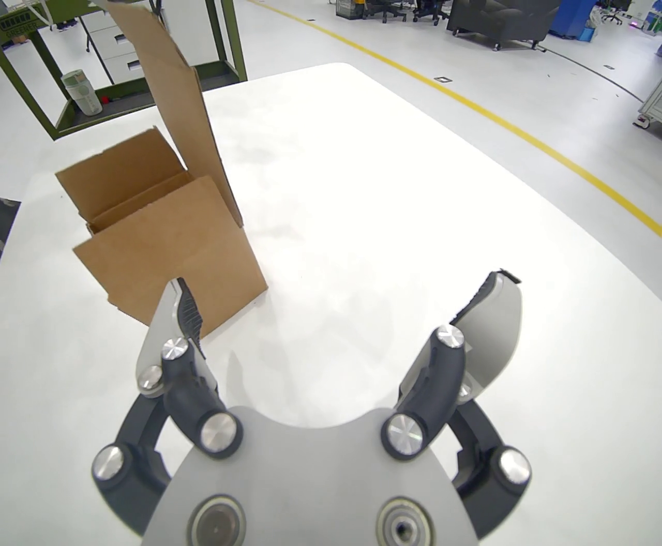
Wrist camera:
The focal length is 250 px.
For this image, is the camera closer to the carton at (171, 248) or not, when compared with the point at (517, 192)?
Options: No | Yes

Yes

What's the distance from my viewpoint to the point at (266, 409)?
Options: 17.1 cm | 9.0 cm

17.1 cm

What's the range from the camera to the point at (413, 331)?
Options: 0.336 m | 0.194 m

0.194 m

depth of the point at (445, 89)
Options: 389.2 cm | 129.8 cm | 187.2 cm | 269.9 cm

187.2 cm

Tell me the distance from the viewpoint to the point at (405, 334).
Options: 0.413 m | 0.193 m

0.193 m

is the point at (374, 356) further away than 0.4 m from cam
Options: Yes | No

No

